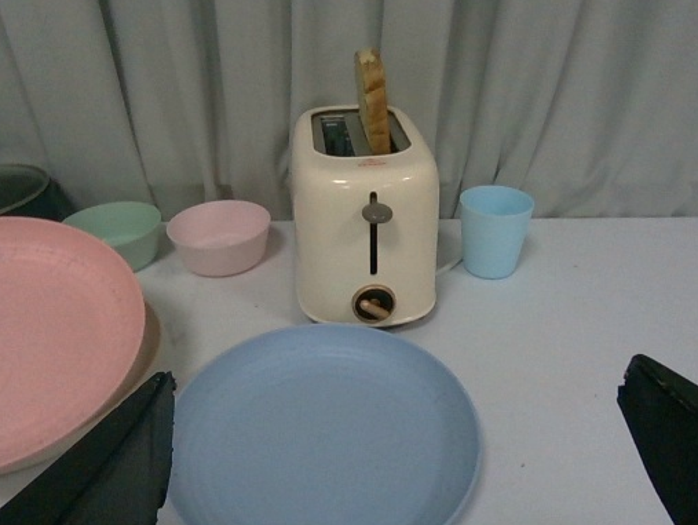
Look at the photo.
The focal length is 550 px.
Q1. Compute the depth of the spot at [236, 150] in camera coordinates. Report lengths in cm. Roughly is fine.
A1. 65 cm

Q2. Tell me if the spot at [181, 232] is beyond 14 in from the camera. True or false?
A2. True

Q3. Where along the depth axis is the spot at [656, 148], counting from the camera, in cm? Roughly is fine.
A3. 67 cm

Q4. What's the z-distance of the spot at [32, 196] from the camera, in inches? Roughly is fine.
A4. 24 in

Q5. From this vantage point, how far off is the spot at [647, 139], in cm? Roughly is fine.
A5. 67 cm

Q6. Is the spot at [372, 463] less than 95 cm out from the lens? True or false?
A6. True

